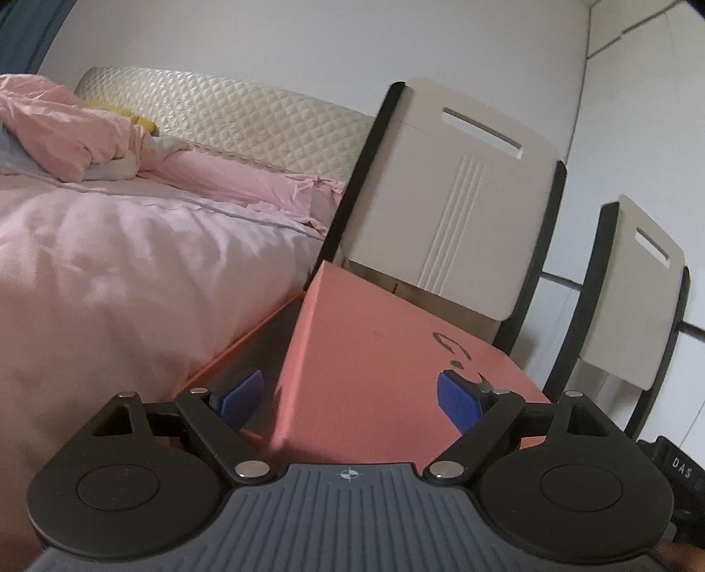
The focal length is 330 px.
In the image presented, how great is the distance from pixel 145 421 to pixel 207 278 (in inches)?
6.26

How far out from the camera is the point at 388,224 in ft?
1.55

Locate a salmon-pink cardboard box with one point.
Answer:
(375,365)

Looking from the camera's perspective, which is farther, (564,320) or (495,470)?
(564,320)

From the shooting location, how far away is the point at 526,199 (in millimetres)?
463

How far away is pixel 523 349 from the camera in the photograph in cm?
119.0

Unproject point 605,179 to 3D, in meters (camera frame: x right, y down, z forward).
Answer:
(0.969, -0.437, 0.912)

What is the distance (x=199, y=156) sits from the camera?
2.894 ft

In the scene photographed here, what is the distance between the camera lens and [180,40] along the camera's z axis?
45.75 inches

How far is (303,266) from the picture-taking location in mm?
473

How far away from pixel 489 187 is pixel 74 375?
0.53 m

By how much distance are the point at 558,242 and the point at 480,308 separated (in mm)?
991

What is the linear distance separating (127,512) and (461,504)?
6.1 cm

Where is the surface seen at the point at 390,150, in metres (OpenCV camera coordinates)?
(0.061, -0.219, 0.463)

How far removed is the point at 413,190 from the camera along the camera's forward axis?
0.47m

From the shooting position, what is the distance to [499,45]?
1.14 meters

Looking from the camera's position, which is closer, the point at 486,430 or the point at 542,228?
the point at 486,430

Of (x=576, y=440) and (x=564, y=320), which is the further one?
(x=564, y=320)
